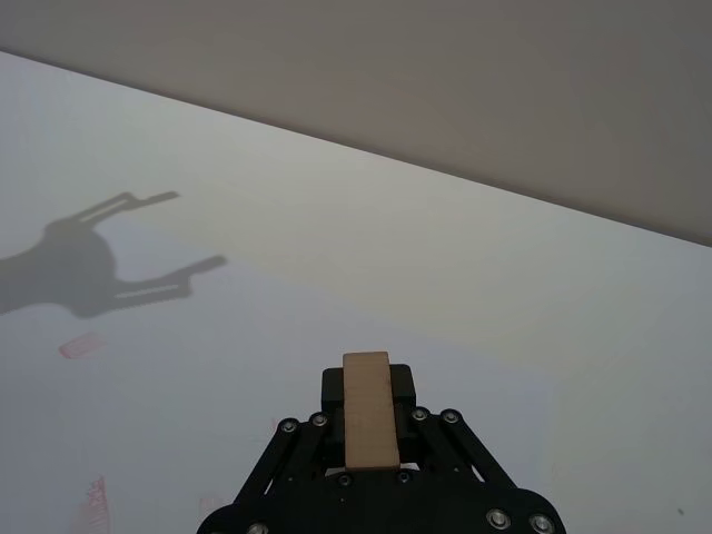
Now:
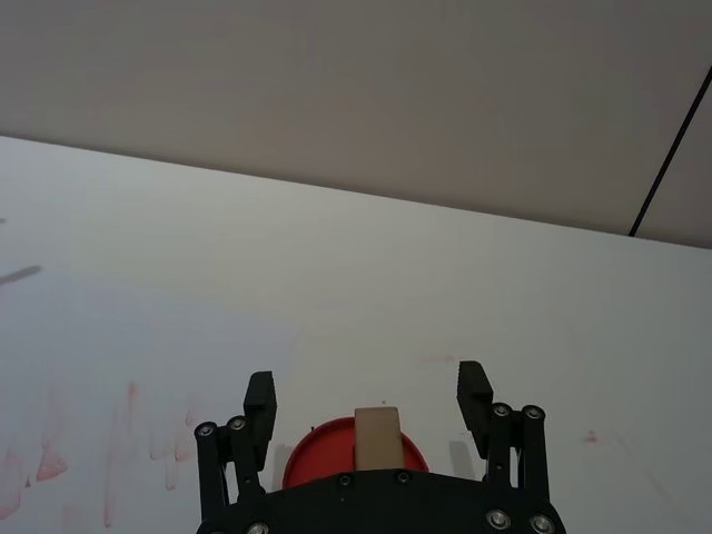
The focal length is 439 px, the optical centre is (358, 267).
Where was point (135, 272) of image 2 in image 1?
[327, 279]
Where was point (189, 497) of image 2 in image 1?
out of view
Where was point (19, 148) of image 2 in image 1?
[177, 109]
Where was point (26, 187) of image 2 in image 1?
[191, 156]
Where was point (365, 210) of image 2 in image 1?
[572, 231]
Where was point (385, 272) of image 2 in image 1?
[619, 319]
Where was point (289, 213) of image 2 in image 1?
[485, 223]
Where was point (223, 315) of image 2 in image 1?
[440, 352]
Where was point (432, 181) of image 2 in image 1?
[649, 203]
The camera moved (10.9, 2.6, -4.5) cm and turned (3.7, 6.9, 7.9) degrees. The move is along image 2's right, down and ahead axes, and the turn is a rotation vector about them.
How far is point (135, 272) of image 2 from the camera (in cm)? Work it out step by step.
Same point in image 1: (327, 279)
Lens distortion: small
With the camera's turn undone = (327, 279) rotated by (-3.7, -6.9, -7.9) degrees = (277, 316)
Shift in x = 277 - 135 = 142 px
Pixels from centre = 277 - 358 = -81 px
Depth = (focal length * move right - pixels from centre * move ahead) / shift = (439 * 10.9 - (-81) * (-4.5)) / 142 = (4785.1 - 364.5) / 142 = 4420.6 / 142 = 31.1 cm
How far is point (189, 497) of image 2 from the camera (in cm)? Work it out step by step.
Same point in image 1: out of view, so can't triangulate
Depth by eye ≈ 19.5 cm
